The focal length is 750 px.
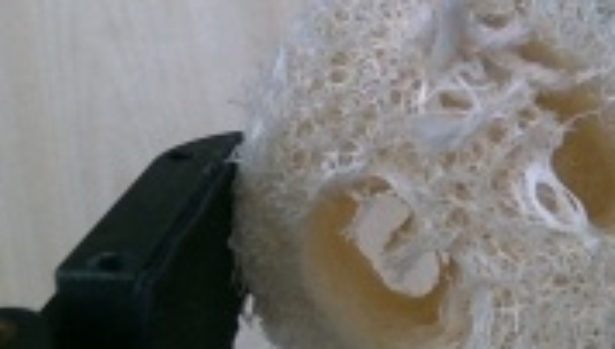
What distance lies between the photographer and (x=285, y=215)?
0.263 ft

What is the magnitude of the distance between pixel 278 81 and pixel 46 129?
0.226 m

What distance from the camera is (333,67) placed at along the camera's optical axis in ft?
0.245

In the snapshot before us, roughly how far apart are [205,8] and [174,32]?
0.014 meters

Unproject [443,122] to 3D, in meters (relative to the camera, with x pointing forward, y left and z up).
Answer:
(0.073, -0.014, 0.005)

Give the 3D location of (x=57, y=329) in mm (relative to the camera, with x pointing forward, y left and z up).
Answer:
(71, 22, -14)

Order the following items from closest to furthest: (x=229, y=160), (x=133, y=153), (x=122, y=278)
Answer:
(x=122, y=278)
(x=229, y=160)
(x=133, y=153)

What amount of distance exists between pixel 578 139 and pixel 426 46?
0.019 meters

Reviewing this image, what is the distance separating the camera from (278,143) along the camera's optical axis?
7.7cm

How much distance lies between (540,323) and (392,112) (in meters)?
0.026

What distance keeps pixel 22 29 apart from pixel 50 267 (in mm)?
88

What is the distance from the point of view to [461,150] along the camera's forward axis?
0.074 m

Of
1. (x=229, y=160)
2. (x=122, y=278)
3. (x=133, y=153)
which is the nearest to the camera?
(x=122, y=278)

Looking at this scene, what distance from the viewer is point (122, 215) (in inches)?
3.16

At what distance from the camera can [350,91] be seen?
74 mm

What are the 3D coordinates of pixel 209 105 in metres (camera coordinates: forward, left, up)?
(0.274, 0.034, 0.025)

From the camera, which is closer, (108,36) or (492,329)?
(492,329)

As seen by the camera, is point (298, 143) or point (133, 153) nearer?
point (298, 143)

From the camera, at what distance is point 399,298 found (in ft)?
0.270

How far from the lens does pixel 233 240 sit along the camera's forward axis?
3.51 inches

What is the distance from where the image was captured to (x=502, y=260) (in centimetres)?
7.5
